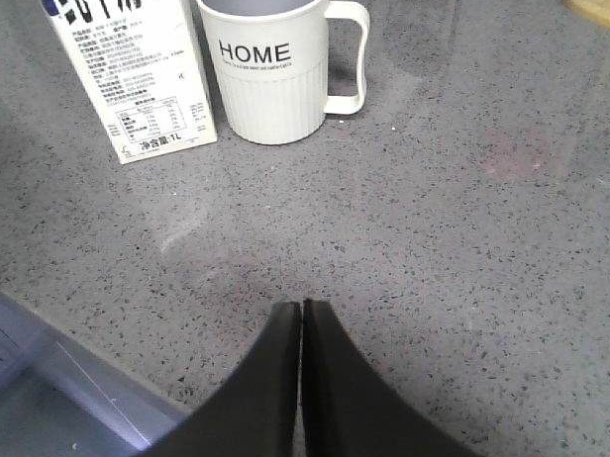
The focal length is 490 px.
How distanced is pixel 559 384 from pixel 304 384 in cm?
18.2

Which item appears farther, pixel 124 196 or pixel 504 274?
pixel 124 196

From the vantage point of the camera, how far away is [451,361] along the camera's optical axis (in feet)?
0.792

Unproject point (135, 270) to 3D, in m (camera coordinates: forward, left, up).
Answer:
(0.287, 0.100, -0.025)

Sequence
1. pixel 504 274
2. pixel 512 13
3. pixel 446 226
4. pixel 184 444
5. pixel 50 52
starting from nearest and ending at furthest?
1. pixel 184 444
2. pixel 504 274
3. pixel 446 226
4. pixel 50 52
5. pixel 512 13

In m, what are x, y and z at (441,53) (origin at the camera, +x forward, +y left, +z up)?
(0.425, -0.118, 0.152)

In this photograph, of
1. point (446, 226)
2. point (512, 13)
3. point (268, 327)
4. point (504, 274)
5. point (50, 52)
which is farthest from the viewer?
point (512, 13)

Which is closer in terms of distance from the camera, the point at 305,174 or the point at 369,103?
the point at 305,174

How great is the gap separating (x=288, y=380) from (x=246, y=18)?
246mm

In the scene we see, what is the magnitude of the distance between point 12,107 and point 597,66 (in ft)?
1.553

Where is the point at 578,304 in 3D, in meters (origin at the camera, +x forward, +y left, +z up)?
(0.258, -0.143, -0.039)

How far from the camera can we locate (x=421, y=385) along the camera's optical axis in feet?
0.770

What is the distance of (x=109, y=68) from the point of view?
0.287 m

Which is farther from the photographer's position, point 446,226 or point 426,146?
point 426,146

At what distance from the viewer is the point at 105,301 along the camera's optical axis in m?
0.275

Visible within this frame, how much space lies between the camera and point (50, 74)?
1.359 ft

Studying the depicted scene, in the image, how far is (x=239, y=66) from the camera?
303mm

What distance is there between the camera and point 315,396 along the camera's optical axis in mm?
84

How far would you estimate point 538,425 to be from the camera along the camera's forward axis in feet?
0.725

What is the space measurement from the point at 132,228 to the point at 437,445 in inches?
10.94

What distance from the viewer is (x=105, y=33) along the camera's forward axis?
0.272 metres

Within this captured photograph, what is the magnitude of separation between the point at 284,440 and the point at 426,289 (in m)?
0.217

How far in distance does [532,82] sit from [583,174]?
10.6 cm
